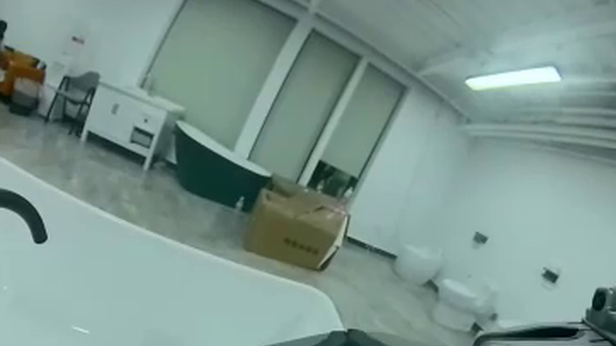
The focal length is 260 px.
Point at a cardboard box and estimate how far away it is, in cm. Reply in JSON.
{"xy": [298, 227], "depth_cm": 221.3}
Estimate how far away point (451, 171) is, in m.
4.16
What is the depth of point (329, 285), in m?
2.31
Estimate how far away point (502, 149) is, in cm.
346.9
